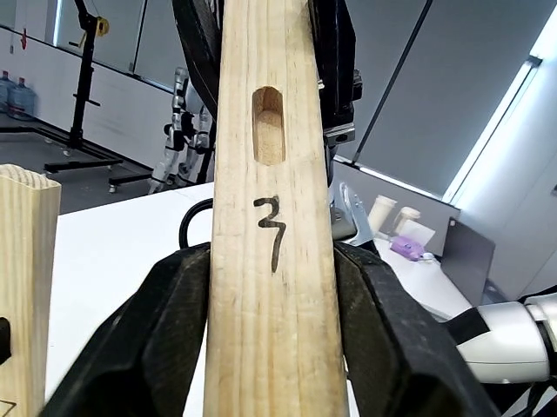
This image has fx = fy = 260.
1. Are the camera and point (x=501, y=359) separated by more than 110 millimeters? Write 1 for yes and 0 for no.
1
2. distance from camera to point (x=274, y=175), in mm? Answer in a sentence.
The range from the camera to point (x=274, y=175) is 92 millimeters.
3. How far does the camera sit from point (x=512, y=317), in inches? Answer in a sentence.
Seen from the camera, point (x=512, y=317) lies at a depth of 9.6 inches.
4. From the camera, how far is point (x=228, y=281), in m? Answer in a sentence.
From the lens, point (x=228, y=281) is about 0.080 meters away.
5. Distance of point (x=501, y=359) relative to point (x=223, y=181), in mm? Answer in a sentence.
Point (x=223, y=181) and point (x=501, y=359) sit about 290 millimeters from each other.
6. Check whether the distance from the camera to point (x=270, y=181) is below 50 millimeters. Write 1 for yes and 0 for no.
0
